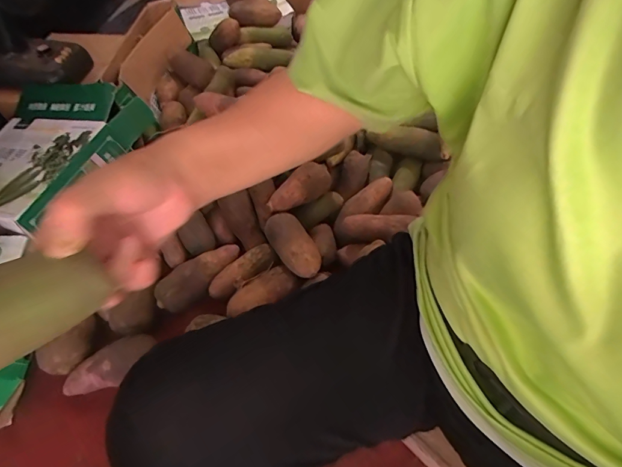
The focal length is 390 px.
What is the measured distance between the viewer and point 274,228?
77.2 cm

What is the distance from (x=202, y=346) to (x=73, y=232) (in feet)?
0.443

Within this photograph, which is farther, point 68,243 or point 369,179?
point 369,179

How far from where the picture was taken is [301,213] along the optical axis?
82.4 centimetres

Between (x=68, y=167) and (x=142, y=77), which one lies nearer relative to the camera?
(x=68, y=167)

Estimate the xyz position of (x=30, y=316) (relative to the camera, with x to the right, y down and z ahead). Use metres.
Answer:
(-0.147, 0.044, 0.195)

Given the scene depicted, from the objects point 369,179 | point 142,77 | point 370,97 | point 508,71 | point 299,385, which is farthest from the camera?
point 142,77

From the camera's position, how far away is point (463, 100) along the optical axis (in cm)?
28.4

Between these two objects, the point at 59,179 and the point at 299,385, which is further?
the point at 59,179

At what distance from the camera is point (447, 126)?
0.308 meters

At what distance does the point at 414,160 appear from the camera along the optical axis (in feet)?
2.890

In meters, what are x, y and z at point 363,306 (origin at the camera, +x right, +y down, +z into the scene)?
(0.045, 0.064, 0.335)

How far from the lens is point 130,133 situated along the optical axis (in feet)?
2.739

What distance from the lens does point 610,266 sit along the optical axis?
19.8 cm

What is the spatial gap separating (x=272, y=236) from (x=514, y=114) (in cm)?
56.9

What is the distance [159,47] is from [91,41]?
232 millimetres

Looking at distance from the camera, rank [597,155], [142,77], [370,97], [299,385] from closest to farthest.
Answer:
[597,155] → [299,385] → [370,97] → [142,77]

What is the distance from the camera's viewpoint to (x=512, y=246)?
236mm

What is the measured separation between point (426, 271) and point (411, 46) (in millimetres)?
185

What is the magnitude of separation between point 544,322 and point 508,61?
147 millimetres

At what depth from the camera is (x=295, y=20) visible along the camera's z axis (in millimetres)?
1328

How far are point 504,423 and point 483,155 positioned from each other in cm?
18.9

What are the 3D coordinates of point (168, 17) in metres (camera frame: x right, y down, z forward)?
(-0.395, -0.597, 1.070)
